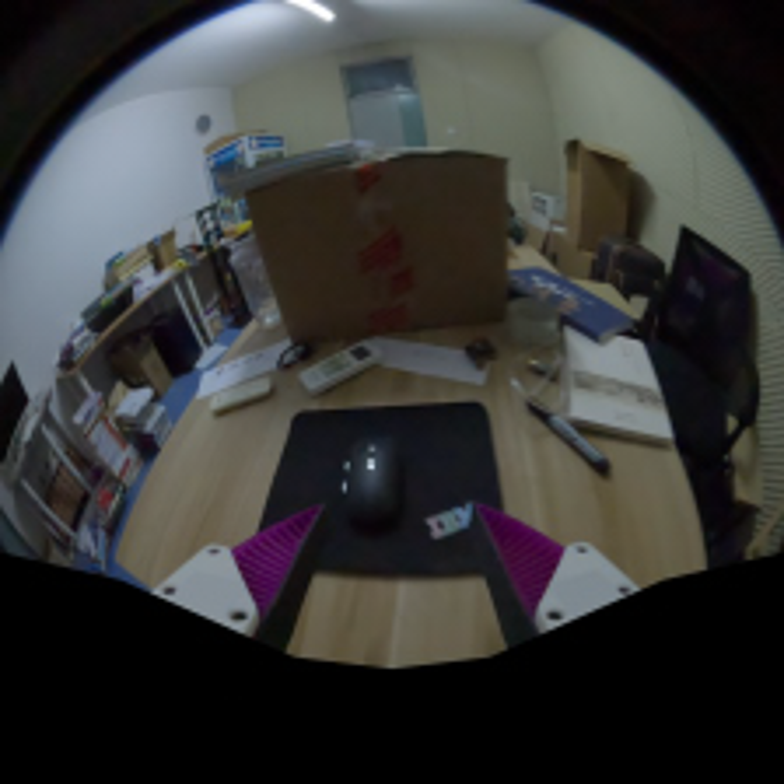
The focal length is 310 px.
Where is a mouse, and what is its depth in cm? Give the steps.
Pixel: (372, 470)
Edge pixels: (344, 484), (400, 484)
Apparent size = 400 - 344 = 56 px
Actual size ≈ 5.5 cm
Depth = focal length × actual size / apparent size = 310 × 5.5 / 56 = 30.4 cm
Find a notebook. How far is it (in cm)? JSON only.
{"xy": [610, 386], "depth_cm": 35.5}
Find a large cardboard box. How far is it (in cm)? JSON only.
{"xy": [411, 239], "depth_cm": 43.1}
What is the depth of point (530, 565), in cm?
8.8
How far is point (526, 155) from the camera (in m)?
2.37
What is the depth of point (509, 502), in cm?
28.5
